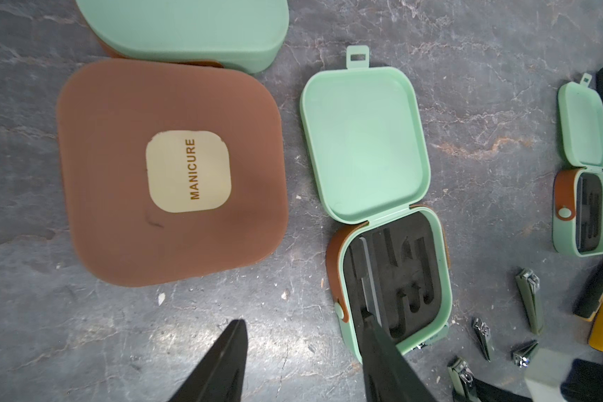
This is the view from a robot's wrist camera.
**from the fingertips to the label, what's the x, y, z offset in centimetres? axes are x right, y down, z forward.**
(-6.1, -7.2, 2.8)

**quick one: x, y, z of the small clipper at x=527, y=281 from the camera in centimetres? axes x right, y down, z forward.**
(26.3, 8.7, 27.4)

